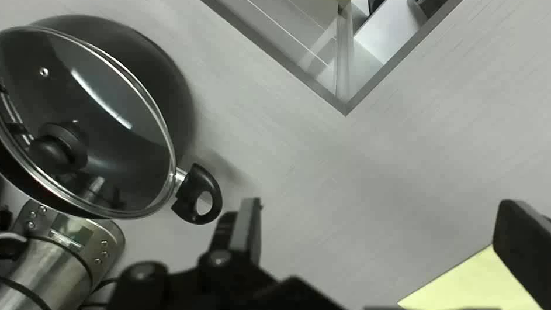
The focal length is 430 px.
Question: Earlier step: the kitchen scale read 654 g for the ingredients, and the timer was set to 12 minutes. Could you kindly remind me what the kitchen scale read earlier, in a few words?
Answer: 654 g

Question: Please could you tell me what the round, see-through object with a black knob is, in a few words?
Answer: A glass lid

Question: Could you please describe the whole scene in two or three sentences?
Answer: A dark pan with a glass lid and a black loop handle sits on a pale grey surface at the left, above a shiny metallic cylindrical part. Part of a grey-framed rectangular opening or box is visible at the top, and a flat yellow item lies at the lower right. Black parts of the gripper show at the bottom and right edges.

Question: Do you think the spot at (307, 205) or the lid at (114, 130) is closer to the camera? Answer in a sentence.
Answer: I'd say the lid at (114, 130).

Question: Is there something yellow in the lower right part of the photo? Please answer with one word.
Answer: Yes

